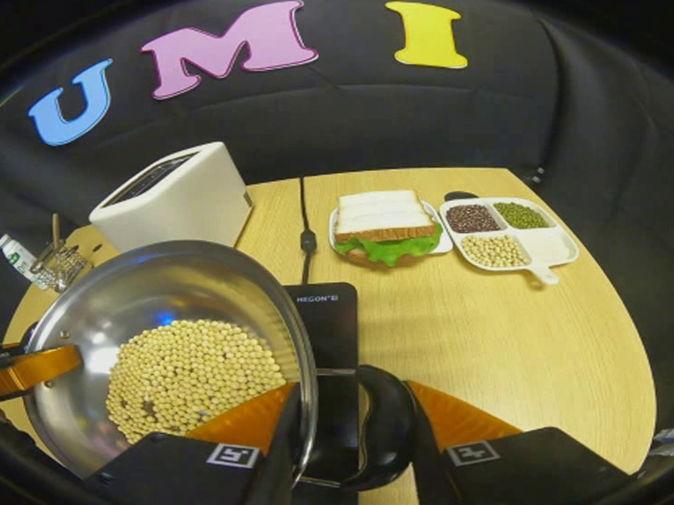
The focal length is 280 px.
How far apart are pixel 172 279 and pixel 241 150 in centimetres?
47.7

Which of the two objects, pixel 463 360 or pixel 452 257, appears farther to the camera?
pixel 452 257

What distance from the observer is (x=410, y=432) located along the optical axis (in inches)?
3.24

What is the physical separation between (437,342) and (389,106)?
1.745 feet

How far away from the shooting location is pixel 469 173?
0.465 metres

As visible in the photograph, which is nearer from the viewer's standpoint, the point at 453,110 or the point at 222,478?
the point at 222,478

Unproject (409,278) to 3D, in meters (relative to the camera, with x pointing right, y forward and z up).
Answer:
(0.074, 0.278, -0.030)

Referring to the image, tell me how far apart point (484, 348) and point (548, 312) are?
97mm

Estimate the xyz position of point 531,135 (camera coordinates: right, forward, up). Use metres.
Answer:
(0.493, 0.501, 0.386)

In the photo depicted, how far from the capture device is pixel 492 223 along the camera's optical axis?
315 millimetres

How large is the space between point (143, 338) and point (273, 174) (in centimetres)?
52.5

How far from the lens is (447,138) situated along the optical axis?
21.71 inches

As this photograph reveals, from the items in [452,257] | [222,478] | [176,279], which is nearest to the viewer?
[222,478]

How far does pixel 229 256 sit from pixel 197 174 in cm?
18.2

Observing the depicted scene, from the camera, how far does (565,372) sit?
16.1 centimetres

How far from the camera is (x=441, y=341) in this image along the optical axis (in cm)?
21.7

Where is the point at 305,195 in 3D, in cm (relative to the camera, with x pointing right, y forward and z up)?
(-5.2, 45.1, 11.0)

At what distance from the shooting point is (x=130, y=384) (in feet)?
0.489

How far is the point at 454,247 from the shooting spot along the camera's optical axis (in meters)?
0.302

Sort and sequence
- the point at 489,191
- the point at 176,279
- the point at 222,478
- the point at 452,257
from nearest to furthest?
the point at 222,478 → the point at 176,279 → the point at 452,257 → the point at 489,191

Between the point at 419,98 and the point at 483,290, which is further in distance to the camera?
the point at 419,98

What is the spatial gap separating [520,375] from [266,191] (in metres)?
0.498

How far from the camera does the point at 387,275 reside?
0.940 ft
